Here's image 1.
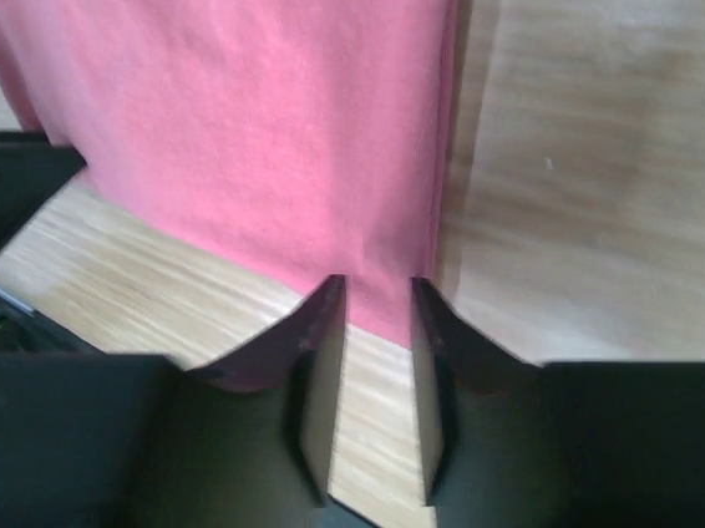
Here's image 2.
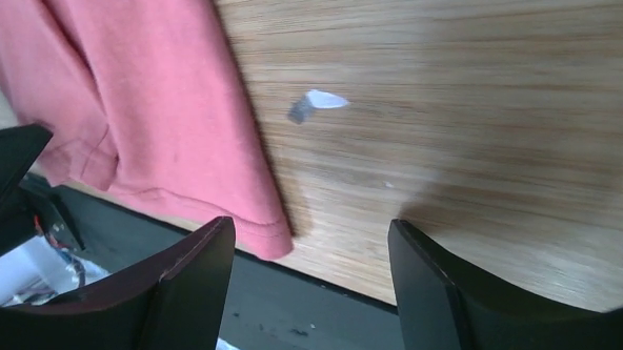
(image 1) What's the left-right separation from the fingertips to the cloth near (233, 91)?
49mm to the left
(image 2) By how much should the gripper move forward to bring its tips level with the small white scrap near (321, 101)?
25mm
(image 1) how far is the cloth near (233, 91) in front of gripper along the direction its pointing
60mm
